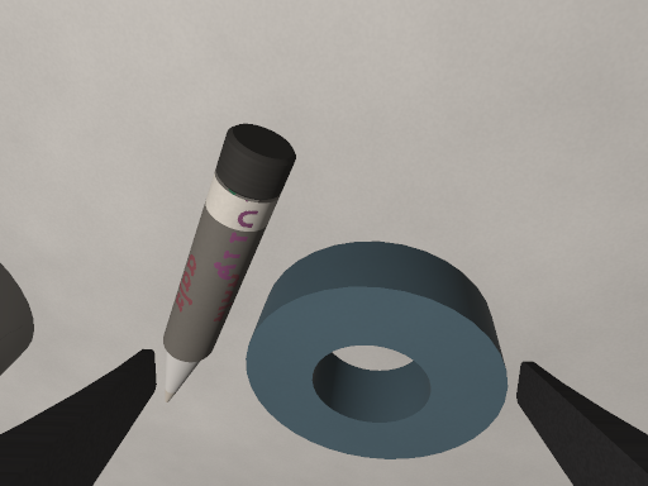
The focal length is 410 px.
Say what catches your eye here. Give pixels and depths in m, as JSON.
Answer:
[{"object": "marker", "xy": [224, 244], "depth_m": 0.097}]

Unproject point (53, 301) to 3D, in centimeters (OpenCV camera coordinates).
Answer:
(-9.3, 2.0, 14.1)

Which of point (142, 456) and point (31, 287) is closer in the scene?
point (31, 287)

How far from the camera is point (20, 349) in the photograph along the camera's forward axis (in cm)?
15.0

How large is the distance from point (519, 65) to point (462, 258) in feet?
0.155

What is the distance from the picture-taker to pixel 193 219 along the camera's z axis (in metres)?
0.113

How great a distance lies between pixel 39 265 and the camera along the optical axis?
13.2 centimetres

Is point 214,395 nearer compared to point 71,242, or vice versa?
point 71,242

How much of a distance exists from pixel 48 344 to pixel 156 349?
0.147 feet

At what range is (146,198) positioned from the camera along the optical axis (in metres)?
0.112

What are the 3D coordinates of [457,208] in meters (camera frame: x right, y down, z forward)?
(0.032, -0.008, 0.100)

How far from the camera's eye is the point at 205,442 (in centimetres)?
17.7

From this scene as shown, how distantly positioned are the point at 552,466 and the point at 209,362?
0.427 ft

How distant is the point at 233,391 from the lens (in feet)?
0.506

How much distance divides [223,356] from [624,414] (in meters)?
0.131

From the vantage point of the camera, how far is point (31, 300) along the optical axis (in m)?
0.143

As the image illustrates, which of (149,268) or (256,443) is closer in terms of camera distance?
(149,268)

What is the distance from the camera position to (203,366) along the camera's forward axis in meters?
0.148
